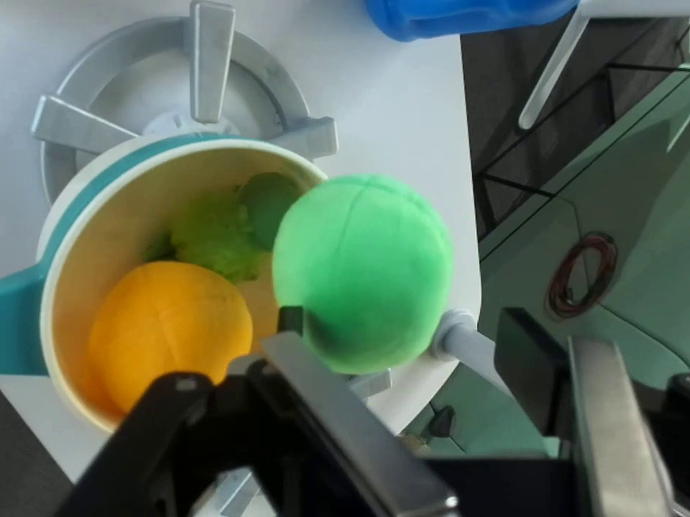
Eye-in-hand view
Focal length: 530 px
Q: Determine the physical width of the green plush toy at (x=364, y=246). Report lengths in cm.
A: 5.5 cm.
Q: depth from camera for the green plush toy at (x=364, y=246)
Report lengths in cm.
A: 15.4 cm.
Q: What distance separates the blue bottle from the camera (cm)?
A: 23.3 cm.
